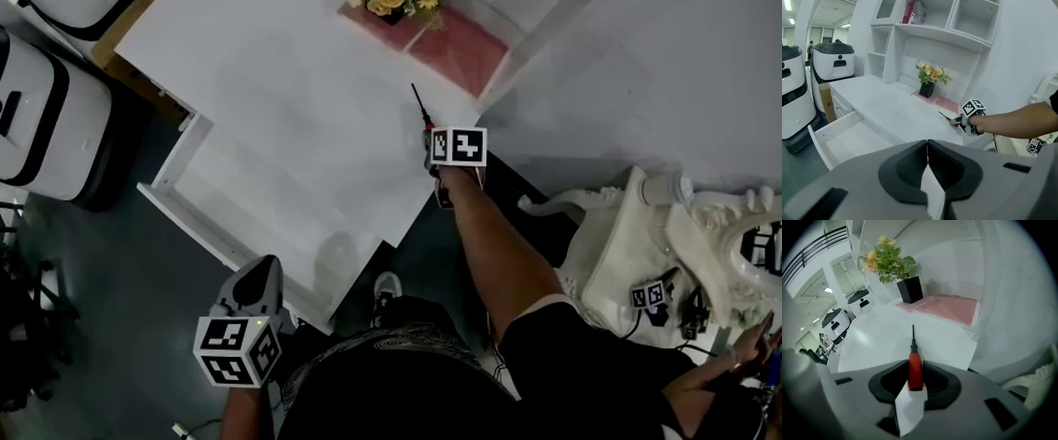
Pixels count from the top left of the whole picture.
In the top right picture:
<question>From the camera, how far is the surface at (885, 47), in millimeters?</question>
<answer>809</answer>
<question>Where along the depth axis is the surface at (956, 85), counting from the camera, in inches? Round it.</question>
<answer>29</answer>
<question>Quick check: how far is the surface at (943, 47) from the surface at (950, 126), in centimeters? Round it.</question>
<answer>67</answer>
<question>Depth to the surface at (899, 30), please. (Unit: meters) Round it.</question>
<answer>0.54</answer>
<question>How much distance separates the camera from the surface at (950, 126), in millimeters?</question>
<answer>483</answer>
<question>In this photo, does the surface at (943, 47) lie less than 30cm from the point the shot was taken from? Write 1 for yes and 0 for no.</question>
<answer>0</answer>
